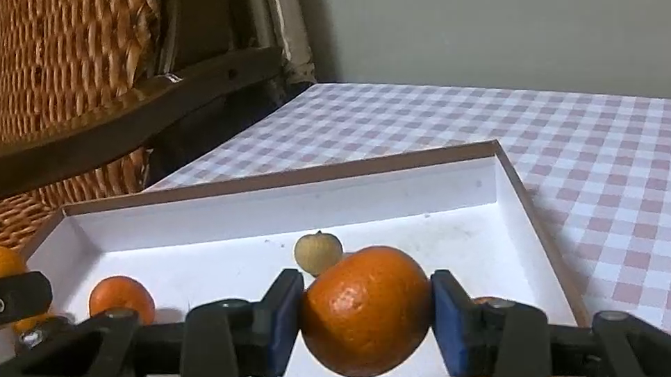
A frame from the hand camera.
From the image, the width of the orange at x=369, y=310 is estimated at 3.6 centimeters.
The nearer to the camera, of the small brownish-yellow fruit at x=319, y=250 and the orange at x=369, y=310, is the orange.
